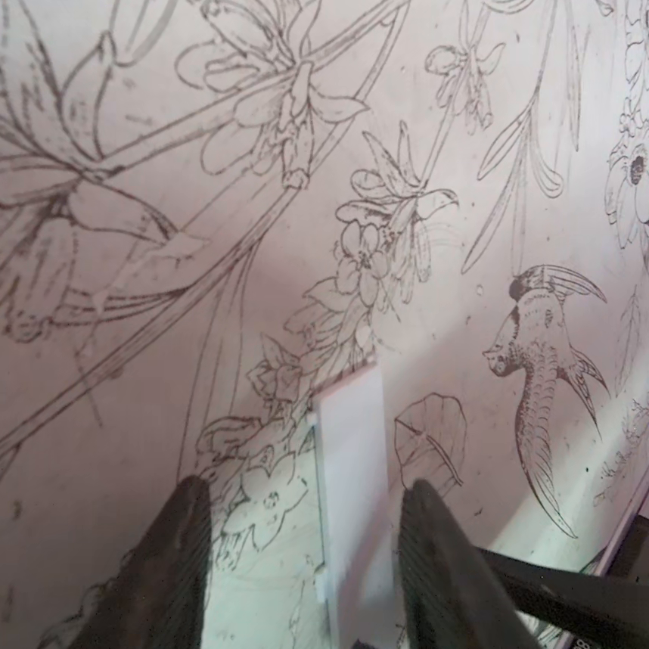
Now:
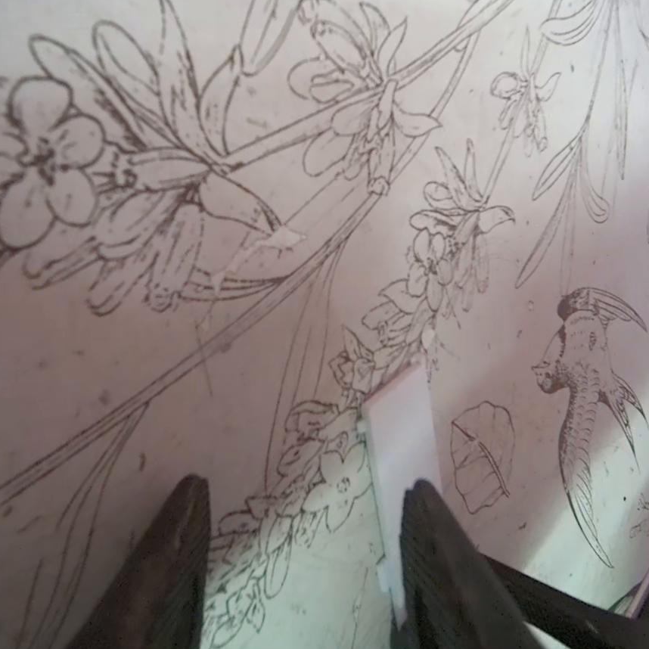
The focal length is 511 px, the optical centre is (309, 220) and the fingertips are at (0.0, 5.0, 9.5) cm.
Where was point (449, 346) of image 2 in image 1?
[388, 341]
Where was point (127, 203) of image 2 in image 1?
out of view
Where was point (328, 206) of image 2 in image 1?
[235, 205]
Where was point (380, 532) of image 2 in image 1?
[322, 541]
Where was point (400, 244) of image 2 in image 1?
[325, 240]
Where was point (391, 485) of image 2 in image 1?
[338, 491]
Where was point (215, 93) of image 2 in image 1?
[81, 88]
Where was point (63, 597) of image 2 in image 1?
out of view
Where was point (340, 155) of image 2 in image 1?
[246, 148]
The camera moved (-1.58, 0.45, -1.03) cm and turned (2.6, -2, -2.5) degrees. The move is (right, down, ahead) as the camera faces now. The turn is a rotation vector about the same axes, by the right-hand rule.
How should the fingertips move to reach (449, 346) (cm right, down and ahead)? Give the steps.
Match in image 1: (388, 341)
Lens distortion: small
Without the rotation = (388, 341) rotated by (-2.6, 2, 2.5) degrees = (401, 370)
Shift in x = 401 - 449 = -48 px
Pixels from centre = 401 - 309 = 92 px
Depth = (focal length × move right - pixels from centre × move ahead) / shift = (511 × (-1.58) - 92 × (-1.03)) / (-48) = (-807.38 - (-94.76)) / (-48) = -712.62 / (-48) = 14.8 cm
Right of the camera ≈ 4.1 cm
Down from the camera ≈ 3.4 cm
Offset = (right, down, depth) - fingertips = (4.1, 3.4, 14.8) - (0.0, 5.0, 9.5) = (4.1, -1.6, 5.3) cm
Between the fingers? no
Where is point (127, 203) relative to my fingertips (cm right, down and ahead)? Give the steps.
Match in image 1: out of view, so can't triangulate
Estimated depth ≈ 8.6 cm
Right of the camera = (x - centre x) × depth / focal length = (127 - 309) × 8.6 / 511 = -3.1 cm
Down from the camera = (y - centre y) × depth / focal length = (203 - 220) × 8.6 / 511 = -0.3 cm
Offset = (right, down, depth) - fingertips = (-3.1, -0.3, 8.6) - (0.0, 5.0, 9.5) = (-3.1, -5.3, -0.9) cm
Between the fingers? no
